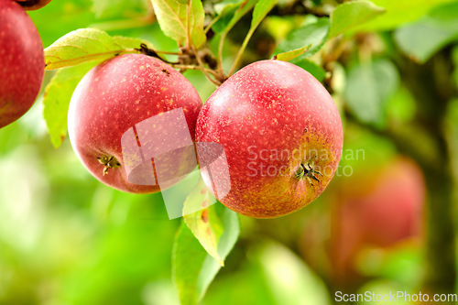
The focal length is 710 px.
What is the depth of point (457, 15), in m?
0.51
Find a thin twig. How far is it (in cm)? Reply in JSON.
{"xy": [194, 68], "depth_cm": 36.4}
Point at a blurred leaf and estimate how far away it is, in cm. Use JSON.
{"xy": [86, 48], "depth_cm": 33.3}
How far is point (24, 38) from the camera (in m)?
0.28
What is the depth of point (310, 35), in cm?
37.4
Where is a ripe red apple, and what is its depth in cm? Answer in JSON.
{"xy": [271, 137], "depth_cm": 30.5}
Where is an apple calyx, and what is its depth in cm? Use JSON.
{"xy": [307, 172], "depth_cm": 32.0}
